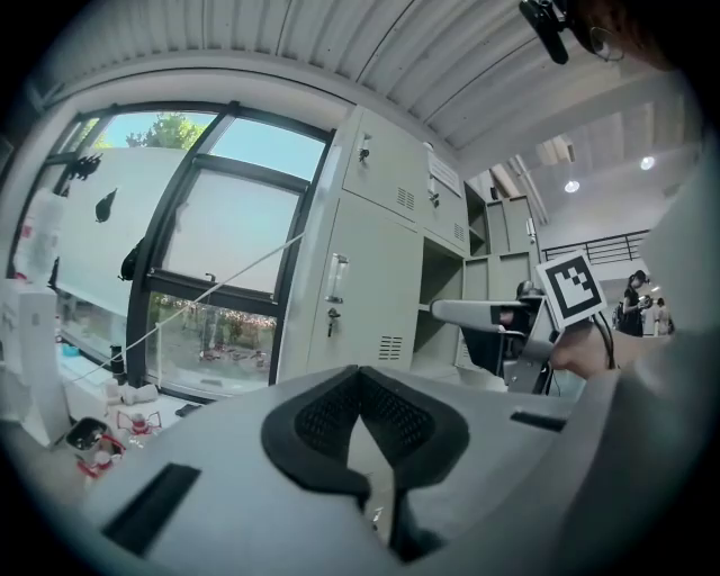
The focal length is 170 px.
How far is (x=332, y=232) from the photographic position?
383 mm

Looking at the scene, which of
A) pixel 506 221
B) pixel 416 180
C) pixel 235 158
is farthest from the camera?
pixel 235 158

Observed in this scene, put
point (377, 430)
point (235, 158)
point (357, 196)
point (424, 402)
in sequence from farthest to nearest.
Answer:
point (235, 158), point (357, 196), point (377, 430), point (424, 402)

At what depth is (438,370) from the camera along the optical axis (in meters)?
0.498

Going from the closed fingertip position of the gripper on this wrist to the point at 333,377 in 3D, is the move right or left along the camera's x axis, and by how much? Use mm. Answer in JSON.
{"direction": "left", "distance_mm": 22}

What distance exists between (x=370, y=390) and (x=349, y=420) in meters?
0.025

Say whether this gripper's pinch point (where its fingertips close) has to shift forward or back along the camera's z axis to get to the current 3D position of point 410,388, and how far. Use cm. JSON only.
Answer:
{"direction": "back", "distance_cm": 3.4}

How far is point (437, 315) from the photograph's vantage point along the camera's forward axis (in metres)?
0.190

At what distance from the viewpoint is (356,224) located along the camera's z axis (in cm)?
41.1

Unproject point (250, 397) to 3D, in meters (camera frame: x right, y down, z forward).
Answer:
(-0.050, 0.053, 0.063)

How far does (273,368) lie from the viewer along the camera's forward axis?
0.863 metres

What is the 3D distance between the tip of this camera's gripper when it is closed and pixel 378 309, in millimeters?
311

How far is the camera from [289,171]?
107.8 cm

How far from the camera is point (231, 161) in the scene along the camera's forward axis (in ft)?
2.859

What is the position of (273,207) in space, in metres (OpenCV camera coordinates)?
(-0.563, -0.514, 1.022)

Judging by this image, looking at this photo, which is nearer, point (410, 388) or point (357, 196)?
point (410, 388)

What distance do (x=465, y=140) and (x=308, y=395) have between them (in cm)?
226.7

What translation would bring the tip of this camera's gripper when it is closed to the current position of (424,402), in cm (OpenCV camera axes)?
(2.1, -0.1, -4.7)

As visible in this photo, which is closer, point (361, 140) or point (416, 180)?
point (361, 140)

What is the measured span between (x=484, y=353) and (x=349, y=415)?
0.205 m

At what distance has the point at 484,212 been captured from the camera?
835 millimetres

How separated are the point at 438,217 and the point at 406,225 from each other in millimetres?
178

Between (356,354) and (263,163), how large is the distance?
4.592 feet

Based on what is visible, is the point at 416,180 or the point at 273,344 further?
the point at 273,344

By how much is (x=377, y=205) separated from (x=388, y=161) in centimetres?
19.7

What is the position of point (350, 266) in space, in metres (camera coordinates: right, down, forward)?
(-0.017, -0.041, 0.394)

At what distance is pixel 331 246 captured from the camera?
0.378 metres
